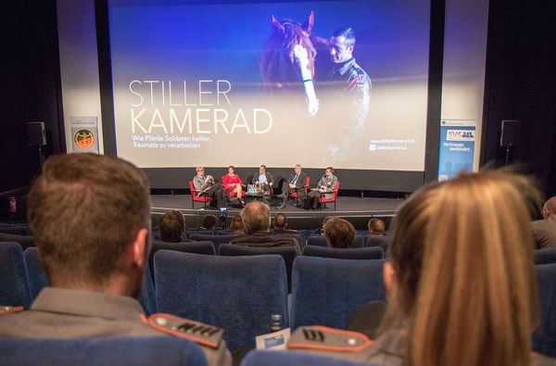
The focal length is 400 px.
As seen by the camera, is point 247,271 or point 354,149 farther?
point 354,149

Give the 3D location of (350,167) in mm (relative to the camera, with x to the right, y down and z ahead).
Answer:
(1938, -420, 10727)

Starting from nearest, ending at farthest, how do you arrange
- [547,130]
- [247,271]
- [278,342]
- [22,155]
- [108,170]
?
1. [108,170]
2. [278,342]
3. [247,271]
4. [547,130]
5. [22,155]

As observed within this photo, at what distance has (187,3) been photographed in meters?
10.4

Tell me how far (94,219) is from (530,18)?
1026 cm

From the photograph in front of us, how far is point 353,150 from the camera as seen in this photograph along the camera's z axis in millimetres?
10641

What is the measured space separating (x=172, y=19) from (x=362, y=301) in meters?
10.1

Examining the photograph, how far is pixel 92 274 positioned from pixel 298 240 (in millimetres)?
3360

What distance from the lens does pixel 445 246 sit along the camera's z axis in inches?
29.9

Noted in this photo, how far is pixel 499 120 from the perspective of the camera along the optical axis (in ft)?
30.2

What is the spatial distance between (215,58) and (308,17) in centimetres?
262

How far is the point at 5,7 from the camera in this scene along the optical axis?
924 centimetres

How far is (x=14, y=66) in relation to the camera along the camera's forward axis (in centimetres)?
977

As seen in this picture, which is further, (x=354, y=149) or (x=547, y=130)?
(x=354, y=149)

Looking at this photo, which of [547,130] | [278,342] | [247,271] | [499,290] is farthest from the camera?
[547,130]

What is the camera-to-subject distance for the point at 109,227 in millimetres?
1030

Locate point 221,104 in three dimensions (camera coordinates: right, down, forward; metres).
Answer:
(-1.49, -2.10, 10.73)

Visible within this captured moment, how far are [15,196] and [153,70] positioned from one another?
4475 millimetres

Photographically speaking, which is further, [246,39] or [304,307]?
[246,39]

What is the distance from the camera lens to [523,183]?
3.04 feet

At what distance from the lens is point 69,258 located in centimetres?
102

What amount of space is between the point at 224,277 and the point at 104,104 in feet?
32.3

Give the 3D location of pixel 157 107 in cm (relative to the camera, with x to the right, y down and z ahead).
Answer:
(-320, -202, 1073)
